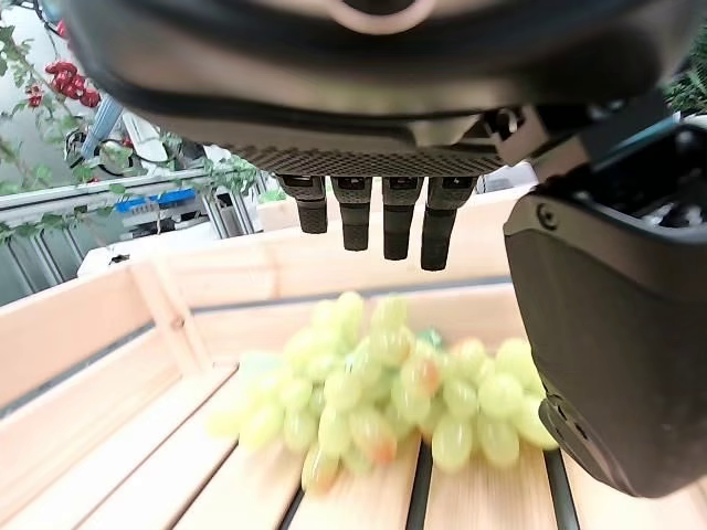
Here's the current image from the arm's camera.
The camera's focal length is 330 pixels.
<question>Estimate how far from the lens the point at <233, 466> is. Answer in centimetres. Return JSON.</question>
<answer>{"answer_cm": 21.0}</answer>
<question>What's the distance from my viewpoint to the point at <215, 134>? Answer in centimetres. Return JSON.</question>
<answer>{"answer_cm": 6.0}</answer>
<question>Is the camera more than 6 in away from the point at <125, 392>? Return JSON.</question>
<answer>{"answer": true}</answer>
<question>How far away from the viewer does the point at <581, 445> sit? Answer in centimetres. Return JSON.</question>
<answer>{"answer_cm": 8.0}</answer>
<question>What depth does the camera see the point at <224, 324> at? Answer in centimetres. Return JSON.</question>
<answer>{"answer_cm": 34.8}</answer>
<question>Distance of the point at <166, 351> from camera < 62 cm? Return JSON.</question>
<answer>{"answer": true}</answer>
